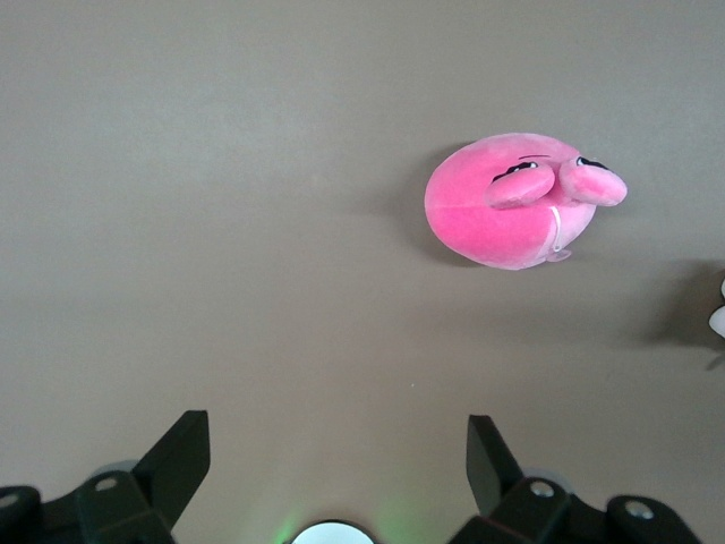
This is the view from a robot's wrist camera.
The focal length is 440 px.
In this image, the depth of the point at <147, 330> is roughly 63 centimetres.
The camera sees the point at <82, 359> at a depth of 65 centimetres.
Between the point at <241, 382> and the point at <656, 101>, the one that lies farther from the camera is the point at <241, 382>.
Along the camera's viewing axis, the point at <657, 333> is 59 centimetres out.
